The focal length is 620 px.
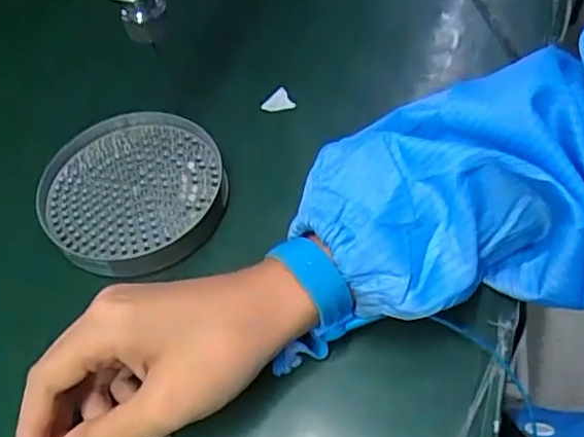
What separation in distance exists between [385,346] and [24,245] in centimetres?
22.0

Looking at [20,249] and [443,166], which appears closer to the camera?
[443,166]

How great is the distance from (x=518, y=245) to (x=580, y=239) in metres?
0.048

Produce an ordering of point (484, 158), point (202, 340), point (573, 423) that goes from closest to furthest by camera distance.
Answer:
point (202, 340), point (484, 158), point (573, 423)

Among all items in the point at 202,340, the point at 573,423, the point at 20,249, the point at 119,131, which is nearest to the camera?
the point at 202,340

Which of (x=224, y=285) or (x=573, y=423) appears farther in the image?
(x=573, y=423)

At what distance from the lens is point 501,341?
327 millimetres

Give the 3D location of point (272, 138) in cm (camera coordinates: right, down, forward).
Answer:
(-1.5, -6.1, 47.4)

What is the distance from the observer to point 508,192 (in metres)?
0.313

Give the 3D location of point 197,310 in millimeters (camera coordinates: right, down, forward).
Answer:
(-43, 41, 280)

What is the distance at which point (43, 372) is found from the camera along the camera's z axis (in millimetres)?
273

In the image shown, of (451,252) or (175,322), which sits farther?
(451,252)

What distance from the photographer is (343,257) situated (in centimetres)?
29.5

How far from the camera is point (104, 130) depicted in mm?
421

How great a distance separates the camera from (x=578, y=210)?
28.9 cm

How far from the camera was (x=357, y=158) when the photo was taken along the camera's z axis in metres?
0.319

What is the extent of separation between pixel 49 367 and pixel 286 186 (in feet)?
0.620

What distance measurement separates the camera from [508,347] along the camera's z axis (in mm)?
327

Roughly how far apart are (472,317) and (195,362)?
0.491 feet

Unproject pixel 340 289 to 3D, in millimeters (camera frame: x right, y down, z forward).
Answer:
(23, 34, 300)

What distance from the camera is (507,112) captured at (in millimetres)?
308

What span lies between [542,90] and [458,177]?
0.060 metres

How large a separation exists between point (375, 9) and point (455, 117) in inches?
14.40
